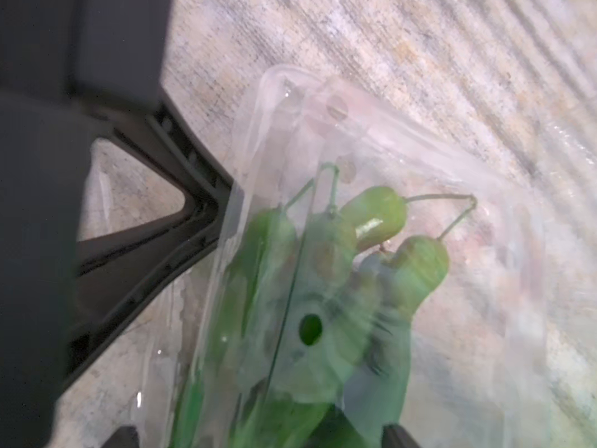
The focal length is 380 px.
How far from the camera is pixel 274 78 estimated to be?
8.25 inches

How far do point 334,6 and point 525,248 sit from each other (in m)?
0.198

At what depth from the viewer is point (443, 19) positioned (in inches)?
11.63

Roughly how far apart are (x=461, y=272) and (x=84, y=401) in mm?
214

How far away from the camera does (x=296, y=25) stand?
8.96 inches

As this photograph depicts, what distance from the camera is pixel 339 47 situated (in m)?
0.240

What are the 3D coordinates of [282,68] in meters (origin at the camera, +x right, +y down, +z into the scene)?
(-0.010, -0.081, 0.214)

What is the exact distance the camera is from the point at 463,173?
26.5cm

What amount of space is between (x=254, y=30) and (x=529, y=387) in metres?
0.260

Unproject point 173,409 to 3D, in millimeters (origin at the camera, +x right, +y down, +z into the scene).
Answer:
(-52, 71, 147)

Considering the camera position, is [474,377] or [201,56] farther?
[474,377]

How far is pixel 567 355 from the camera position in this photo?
0.271 m

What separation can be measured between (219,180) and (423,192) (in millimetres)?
167

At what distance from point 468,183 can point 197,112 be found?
0.183m

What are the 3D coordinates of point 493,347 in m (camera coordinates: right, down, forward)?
(0.117, 0.070, 0.240)

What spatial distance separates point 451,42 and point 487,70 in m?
0.036

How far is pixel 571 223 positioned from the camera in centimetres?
30.9

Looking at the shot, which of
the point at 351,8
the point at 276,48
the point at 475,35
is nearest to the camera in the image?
the point at 276,48

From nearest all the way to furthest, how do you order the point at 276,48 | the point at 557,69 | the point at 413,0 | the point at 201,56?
the point at 201,56 → the point at 276,48 → the point at 413,0 → the point at 557,69

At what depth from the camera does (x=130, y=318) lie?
0.079 metres

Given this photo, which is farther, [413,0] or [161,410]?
[413,0]

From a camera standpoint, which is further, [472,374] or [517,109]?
[517,109]

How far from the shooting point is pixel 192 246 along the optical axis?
4.16 inches
